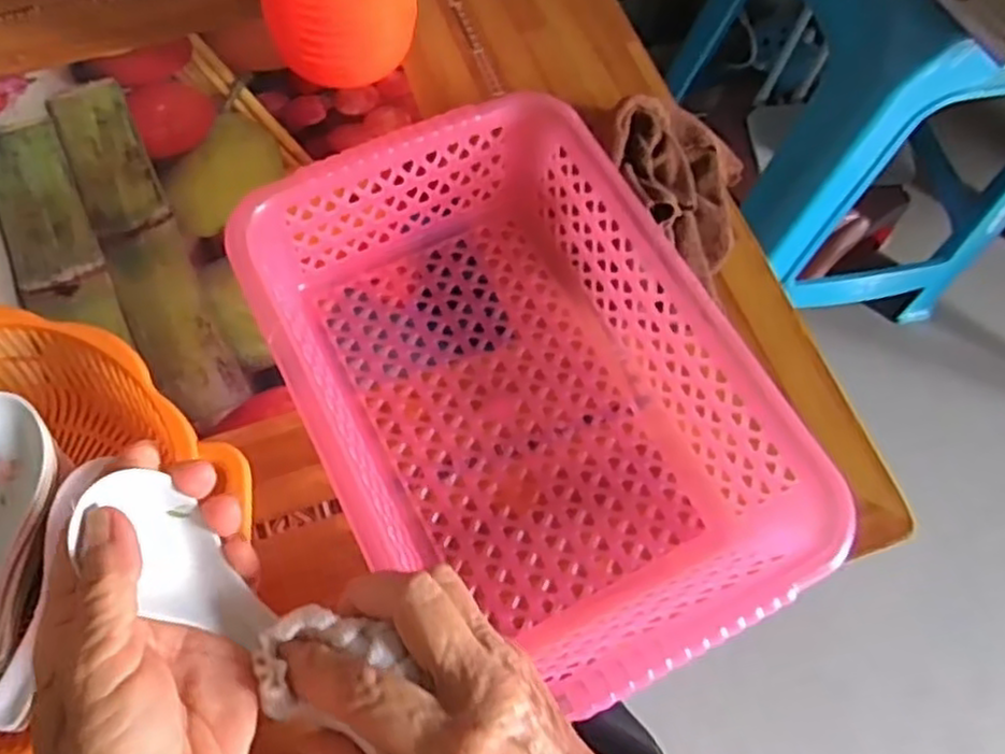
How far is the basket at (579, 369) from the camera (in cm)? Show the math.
Edge pixels: (333, 154), (699, 656)
True size ~ 33.8 cm
Size in pixels = sqrt((699 - 333)**2 + (656 - 154)**2) = 621 px
Focal length ~ 760 px
Depth = focal length * true size / size in pixels = 760 * 33.8 / 621 = 41.4 cm
